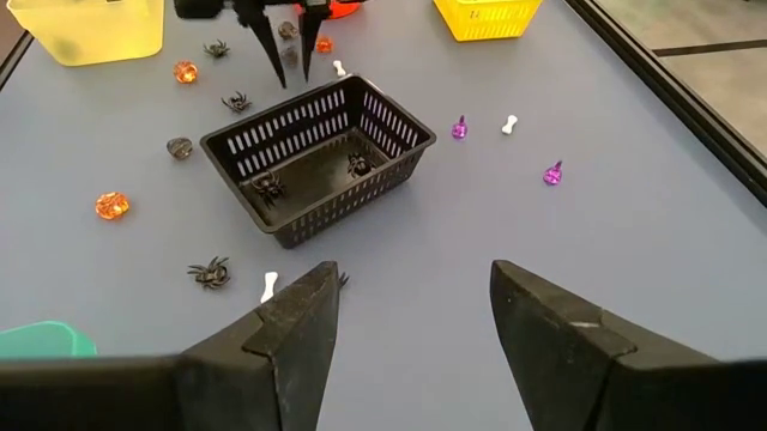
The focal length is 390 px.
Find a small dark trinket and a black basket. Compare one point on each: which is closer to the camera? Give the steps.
Small dark trinket: pixel (211, 275), depth ≈ 28.9 cm
Black basket: pixel (294, 143), depth ≈ 35.2 cm
Comparison: 28.9 < 35.2
Closer to the camera: small dark trinket
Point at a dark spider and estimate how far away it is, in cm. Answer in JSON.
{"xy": [267, 184], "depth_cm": 34.0}
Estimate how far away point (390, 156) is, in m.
0.36
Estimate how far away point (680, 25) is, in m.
2.24
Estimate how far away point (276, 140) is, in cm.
33.8
